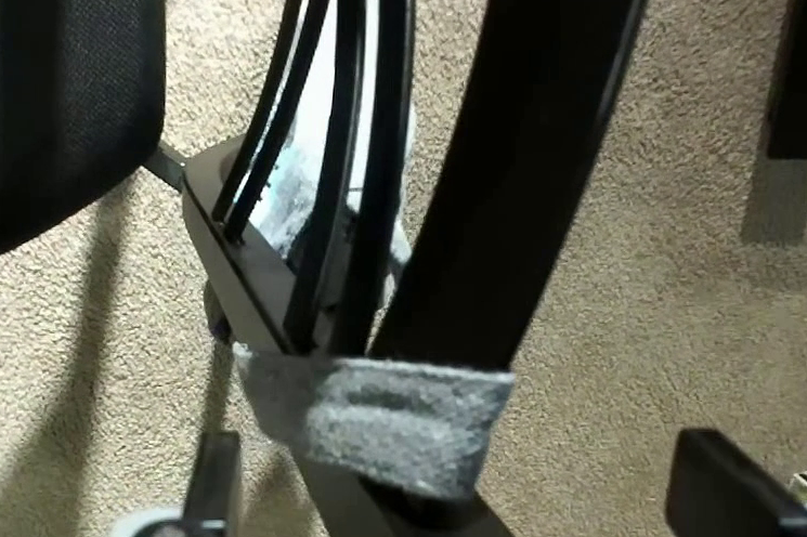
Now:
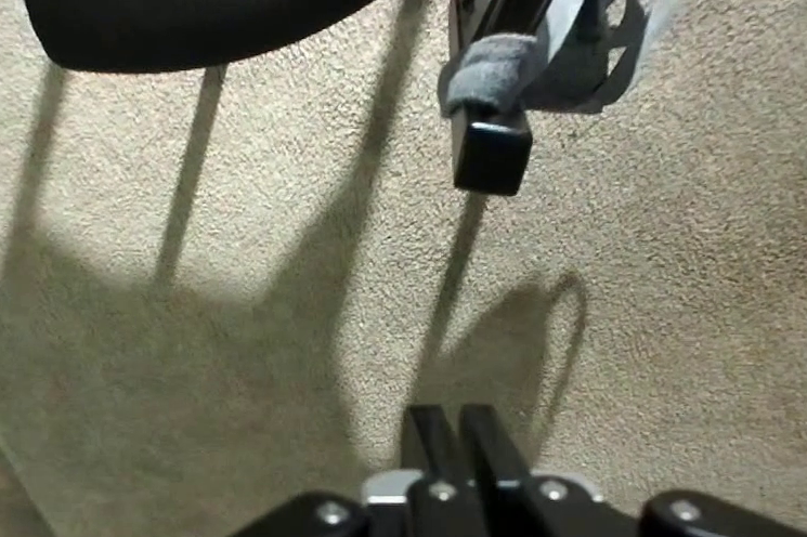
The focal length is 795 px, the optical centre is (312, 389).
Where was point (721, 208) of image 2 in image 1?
hidden
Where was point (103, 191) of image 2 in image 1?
out of view
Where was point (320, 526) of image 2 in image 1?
on the gripper
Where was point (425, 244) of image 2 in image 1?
[166, 449]
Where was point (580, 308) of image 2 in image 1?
hidden
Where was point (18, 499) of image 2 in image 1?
out of view
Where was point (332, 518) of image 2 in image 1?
on the gripper
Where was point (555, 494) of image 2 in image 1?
on the gripper
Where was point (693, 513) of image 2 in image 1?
on the gripper
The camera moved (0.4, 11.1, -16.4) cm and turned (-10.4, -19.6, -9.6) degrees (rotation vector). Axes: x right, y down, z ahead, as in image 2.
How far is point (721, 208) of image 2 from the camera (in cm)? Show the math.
Match in image 1: hidden, so can't triangulate
Depth ≈ 111.7 cm
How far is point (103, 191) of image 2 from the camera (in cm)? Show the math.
Match in image 1: out of view, so can't triangulate
Depth ≈ 141.3 cm
